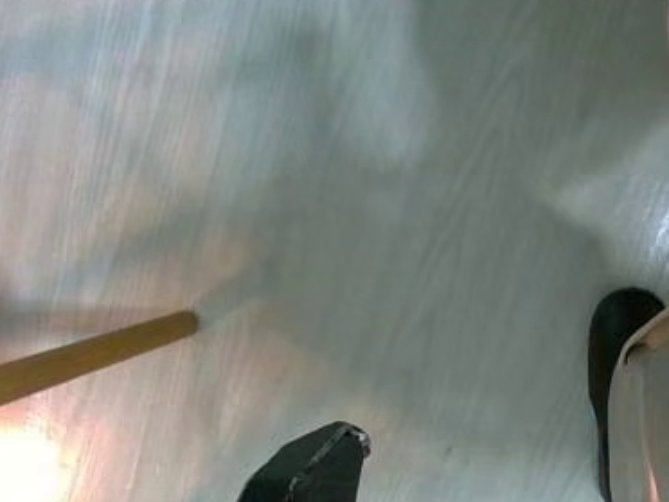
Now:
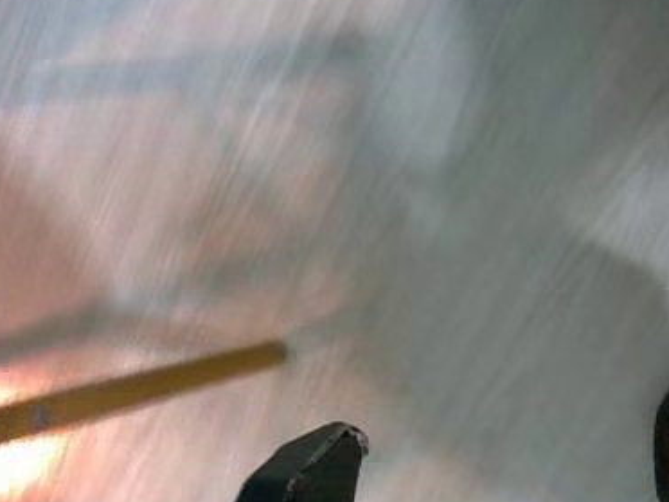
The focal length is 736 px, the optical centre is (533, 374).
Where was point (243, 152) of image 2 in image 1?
[119, 123]
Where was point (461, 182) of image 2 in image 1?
[339, 123]
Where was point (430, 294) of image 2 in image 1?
[328, 240]
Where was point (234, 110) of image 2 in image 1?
[102, 83]
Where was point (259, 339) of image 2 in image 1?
[169, 311]
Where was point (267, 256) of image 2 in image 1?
[162, 226]
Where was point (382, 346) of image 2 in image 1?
[290, 299]
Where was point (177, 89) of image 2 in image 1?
[39, 69]
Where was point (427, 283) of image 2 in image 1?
[323, 230]
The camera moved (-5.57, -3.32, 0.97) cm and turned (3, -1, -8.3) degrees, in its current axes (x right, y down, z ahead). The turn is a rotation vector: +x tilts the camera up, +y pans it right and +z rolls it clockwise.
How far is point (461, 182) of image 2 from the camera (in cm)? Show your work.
Same point in image 1: (339, 123)
Lens distortion: small
With the camera's turn undone = (339, 123) rotated by (-3, 1, 8.3) degrees = (390, 142)
Parallax in x = 390 - 461 = -71 px
Pixels from centre = 390 - 533 = -143 px
Depth = (focal length * move right - pixels from centre * move ahead) / parallax = (736 * (-5.57) - (-143) * 0.97) / (-71) = (-4099.52 - (-138.71)) / (-71) = -3960.81 / (-71) = 55.8 cm
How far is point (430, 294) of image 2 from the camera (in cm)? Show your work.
Same point in image 1: (328, 240)
Lens distortion: small
With the camera's turn undone = (328, 240) rotated by (-3, 1, 8.3) degrees = (362, 253)
Parallax in x = 362 - 430 = -68 px
Pixels from centre = 362 - 533 = -171 px
Depth = (focal length * move right - pixels from centre * move ahead) / parallax = (736 * (-5.57) - (-171) * 0.97) / (-68) = (-4099.52 - (-165.87)) / (-68) = -3933.65 / (-68) = 57.8 cm
